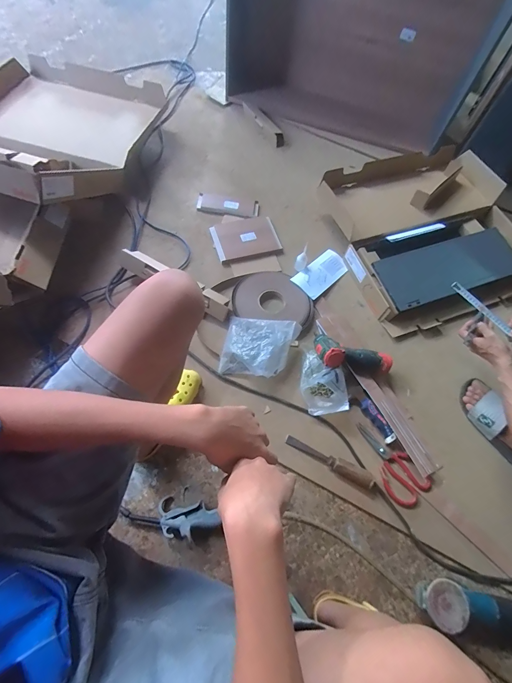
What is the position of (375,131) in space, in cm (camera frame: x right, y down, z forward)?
(53.0, -93.3, 144.3)

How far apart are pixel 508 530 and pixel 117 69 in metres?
2.21

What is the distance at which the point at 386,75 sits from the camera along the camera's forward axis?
1.32 meters

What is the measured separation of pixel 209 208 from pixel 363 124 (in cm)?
86.8

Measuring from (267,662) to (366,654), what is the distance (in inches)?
4.05

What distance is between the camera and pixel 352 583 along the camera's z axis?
2.366 ft

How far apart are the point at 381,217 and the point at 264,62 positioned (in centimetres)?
86.2

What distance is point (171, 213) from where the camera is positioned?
1.13 meters

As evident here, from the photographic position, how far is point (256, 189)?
116.9 cm

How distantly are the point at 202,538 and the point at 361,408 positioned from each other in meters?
0.50

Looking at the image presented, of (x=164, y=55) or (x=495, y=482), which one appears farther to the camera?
(x=164, y=55)

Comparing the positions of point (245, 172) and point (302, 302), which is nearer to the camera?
point (302, 302)

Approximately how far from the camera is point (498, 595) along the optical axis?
2.339 ft

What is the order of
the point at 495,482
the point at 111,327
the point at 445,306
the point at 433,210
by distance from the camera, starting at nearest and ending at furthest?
the point at 111,327, the point at 495,482, the point at 445,306, the point at 433,210

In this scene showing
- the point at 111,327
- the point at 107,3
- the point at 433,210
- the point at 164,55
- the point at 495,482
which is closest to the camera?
the point at 111,327

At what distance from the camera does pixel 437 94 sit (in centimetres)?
126.8

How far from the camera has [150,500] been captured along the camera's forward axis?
30.04 inches

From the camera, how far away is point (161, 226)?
3.647 feet

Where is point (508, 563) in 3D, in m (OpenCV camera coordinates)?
(0.587, 0.515, 0.757)

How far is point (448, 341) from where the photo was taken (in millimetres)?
978

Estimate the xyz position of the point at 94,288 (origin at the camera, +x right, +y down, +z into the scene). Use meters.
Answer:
(-0.484, -0.159, 0.975)

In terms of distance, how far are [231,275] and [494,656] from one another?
3.666 ft

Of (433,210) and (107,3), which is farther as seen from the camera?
(107,3)
